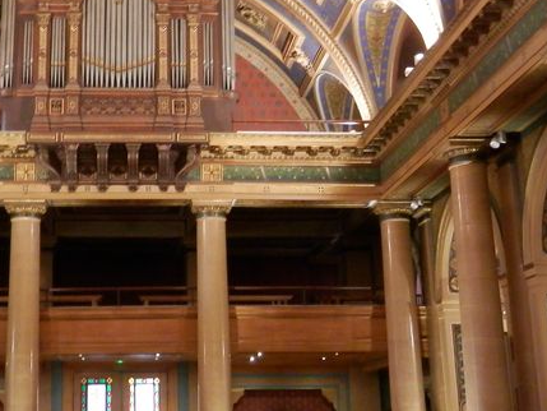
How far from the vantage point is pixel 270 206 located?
1713 cm

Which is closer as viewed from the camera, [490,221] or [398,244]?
[490,221]

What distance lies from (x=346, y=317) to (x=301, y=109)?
14.9ft

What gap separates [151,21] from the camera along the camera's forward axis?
652 inches

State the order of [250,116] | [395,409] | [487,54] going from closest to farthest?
[487,54] → [395,409] → [250,116]

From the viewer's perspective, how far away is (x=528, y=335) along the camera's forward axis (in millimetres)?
13253

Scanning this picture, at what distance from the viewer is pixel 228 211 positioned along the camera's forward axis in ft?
54.7

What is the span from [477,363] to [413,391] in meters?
3.25

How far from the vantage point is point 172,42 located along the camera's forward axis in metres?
16.5

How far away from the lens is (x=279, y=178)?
54.7ft

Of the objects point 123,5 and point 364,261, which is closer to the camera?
point 123,5

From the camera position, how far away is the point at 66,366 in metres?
19.1

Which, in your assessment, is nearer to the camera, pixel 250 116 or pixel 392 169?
pixel 392 169

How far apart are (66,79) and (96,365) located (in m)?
6.27

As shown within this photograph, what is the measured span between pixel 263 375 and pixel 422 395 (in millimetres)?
4773

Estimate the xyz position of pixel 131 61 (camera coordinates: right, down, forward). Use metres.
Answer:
(-2.41, -2.45, 16.20)

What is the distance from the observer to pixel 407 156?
15218mm

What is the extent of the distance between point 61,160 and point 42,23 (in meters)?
2.45

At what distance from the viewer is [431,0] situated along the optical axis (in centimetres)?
1396

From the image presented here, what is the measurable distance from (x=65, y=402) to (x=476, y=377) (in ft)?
30.2

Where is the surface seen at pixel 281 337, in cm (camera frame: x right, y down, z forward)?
(11, 231, 1712)

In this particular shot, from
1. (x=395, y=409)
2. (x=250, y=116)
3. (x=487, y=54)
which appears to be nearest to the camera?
(x=487, y=54)

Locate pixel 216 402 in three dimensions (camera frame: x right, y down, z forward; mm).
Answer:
(-947, 3196, 15778)
